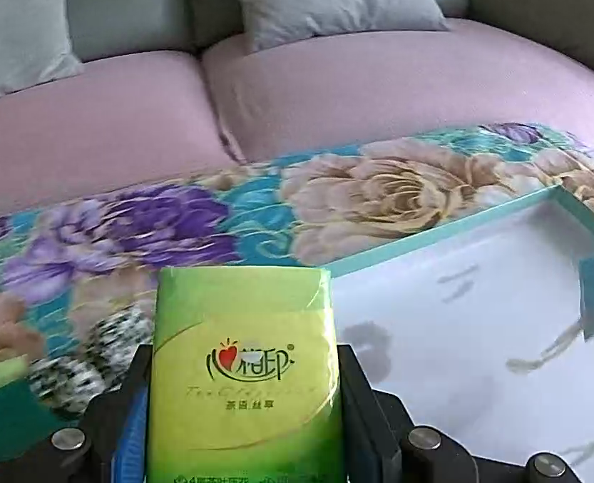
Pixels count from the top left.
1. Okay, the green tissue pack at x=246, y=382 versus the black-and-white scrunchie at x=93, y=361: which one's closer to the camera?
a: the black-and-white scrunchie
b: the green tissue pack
b
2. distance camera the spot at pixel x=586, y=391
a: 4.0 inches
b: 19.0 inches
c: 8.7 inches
c
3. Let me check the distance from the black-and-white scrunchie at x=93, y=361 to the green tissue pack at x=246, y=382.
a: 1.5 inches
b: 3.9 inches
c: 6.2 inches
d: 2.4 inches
c
